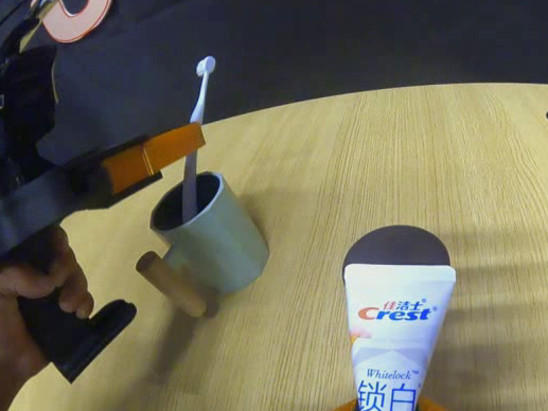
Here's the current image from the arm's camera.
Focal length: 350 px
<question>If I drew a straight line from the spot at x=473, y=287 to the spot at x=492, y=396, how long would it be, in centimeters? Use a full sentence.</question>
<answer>The vector from the spot at x=473, y=287 to the spot at x=492, y=396 has a length of 8.5 centimeters.</answer>
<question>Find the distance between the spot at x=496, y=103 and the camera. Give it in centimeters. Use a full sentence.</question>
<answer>The camera sees the spot at x=496, y=103 at a depth of 36.7 centimeters.</answer>
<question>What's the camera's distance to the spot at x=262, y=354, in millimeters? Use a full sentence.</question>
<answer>The camera is separated from the spot at x=262, y=354 by 215 millimeters.</answer>
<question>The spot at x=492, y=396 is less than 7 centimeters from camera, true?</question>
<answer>No.</answer>
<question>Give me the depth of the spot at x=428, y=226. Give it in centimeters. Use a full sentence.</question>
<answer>The spot at x=428, y=226 appears at a camera distance of 24.5 centimeters.</answer>
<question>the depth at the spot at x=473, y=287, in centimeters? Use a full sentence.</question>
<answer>Along the camera's viewing axis, the spot at x=473, y=287 is 18.9 centimeters out.</answer>
